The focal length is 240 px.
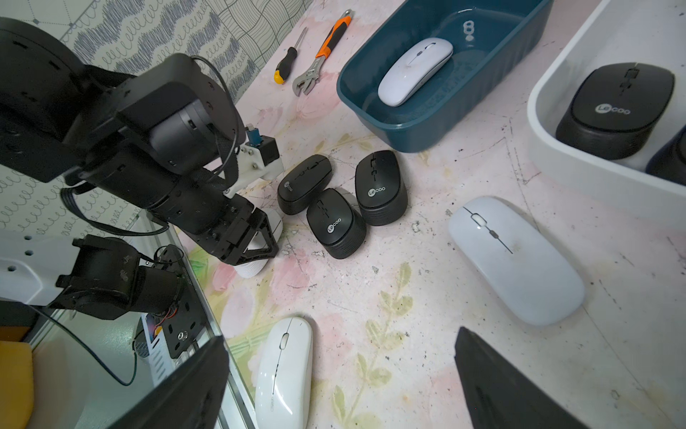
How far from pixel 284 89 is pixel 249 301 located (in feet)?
1.30

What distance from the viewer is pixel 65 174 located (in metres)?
0.18

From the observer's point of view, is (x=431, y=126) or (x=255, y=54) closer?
(x=431, y=126)

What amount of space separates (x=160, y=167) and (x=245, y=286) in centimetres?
20.3

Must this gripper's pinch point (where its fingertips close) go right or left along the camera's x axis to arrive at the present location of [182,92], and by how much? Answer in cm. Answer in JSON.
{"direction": "left", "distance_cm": 10.9}

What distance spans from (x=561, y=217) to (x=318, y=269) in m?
0.25

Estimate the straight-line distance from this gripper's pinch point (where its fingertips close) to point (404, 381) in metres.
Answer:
0.17

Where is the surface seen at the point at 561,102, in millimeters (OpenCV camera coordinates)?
(217, -97, 234)

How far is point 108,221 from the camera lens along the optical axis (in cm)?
56.4

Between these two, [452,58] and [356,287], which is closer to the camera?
[356,287]

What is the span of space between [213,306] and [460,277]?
0.35 meters

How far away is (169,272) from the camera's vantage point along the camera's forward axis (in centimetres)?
39.9

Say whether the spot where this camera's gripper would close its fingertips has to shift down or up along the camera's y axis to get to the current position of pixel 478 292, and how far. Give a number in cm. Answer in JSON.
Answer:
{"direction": "down", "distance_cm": 2.1}

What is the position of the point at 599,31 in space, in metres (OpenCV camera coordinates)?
(0.239, -0.152, 0.219)

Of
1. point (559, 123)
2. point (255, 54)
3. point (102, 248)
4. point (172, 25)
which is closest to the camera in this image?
point (559, 123)

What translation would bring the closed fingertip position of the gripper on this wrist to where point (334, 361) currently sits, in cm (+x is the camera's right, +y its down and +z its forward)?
(-0.5, 10.1, 16.3)

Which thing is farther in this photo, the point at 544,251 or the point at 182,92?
the point at 544,251

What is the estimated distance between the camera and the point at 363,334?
0.835 ft

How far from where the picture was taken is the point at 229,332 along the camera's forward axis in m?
0.34

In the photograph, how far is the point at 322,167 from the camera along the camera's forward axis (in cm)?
34.7

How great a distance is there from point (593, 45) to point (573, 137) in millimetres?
98

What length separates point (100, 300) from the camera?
0.30 meters

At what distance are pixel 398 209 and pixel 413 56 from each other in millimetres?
209

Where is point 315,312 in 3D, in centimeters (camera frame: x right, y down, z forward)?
(-2.8, 11.6, 28.9)

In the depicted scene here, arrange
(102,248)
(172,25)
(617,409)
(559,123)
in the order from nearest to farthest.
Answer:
(617,409)
(559,123)
(102,248)
(172,25)

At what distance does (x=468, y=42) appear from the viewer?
331 mm

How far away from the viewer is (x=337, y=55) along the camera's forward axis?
46.8 centimetres
